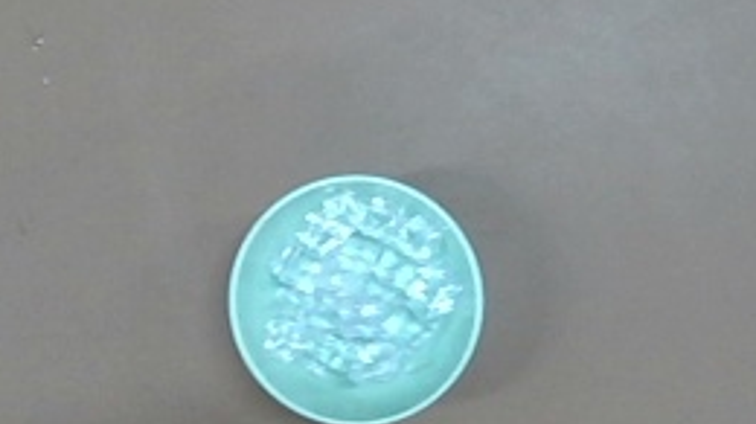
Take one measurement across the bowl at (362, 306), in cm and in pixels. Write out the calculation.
Real size: about 13.7 cm
Edge pixels: (228, 302), (484, 302)
Size in the image = 484 - 228 = 256 px
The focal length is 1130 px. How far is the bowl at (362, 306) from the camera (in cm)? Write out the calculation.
Distance = focal length * real size / size in the image = 1130 * 13.7 / 256 = 60.5 cm
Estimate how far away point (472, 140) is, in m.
0.64
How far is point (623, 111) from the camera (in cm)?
63.6
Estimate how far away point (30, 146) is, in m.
0.64
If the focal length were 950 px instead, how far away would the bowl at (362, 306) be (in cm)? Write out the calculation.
Distance = focal length * real size / size in the image = 950 * 13.7 / 256 = 50.8 cm
